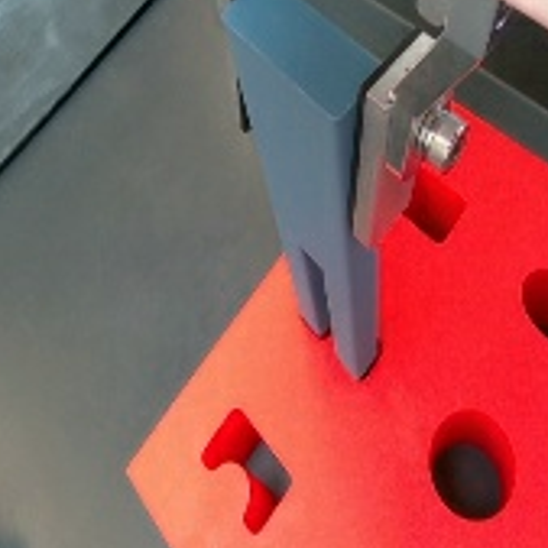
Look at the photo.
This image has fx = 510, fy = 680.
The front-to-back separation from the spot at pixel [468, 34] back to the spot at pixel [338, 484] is 0.131m.
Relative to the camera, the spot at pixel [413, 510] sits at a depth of 0.214m.
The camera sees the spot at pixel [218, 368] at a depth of 0.260m.
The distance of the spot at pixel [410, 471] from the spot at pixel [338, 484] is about 0.031m.
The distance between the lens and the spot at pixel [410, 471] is 0.219m.
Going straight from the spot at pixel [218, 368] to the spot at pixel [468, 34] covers 0.192m.
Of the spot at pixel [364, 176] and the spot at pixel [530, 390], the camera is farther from the spot at pixel [530, 390].
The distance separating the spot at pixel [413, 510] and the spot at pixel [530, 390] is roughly 0.064m.
